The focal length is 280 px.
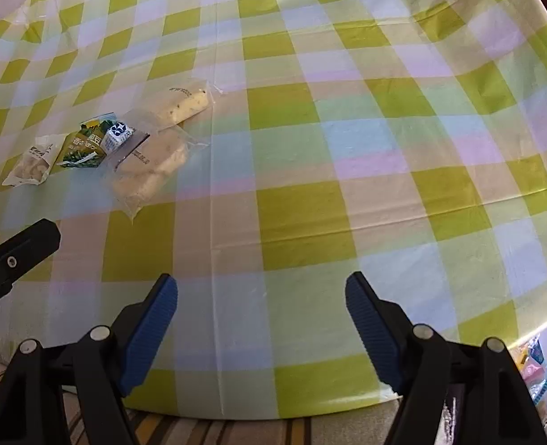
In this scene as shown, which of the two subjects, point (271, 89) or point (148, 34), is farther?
point (148, 34)

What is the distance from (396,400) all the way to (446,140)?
0.197 m

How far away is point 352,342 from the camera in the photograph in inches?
5.38

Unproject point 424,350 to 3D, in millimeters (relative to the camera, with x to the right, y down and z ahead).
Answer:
(43, 37, 64)

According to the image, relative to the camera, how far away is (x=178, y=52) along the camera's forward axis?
0.904 ft

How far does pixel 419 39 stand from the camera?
23.7 cm

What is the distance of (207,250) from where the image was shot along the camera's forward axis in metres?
0.165

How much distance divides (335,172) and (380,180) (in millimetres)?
32

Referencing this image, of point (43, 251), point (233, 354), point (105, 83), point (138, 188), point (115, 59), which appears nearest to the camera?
point (43, 251)

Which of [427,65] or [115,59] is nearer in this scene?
[427,65]

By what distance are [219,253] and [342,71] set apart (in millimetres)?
206

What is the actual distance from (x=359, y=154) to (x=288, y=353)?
0.466ft

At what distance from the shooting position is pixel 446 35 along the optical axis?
219mm

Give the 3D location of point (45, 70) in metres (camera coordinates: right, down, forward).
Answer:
(-0.384, -0.251, 0.290)

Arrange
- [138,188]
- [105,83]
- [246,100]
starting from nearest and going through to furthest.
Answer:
[138,188]
[246,100]
[105,83]

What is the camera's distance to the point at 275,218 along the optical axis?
172 millimetres

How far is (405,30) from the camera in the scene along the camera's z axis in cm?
24.4

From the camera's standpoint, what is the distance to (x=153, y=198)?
0.605 feet

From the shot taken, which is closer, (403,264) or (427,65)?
(403,264)

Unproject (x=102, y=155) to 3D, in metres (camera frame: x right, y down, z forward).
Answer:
(-0.145, -0.055, 0.197)

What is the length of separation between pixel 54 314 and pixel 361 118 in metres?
0.285

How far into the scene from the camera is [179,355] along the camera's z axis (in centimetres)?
13.8

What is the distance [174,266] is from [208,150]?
0.299 feet
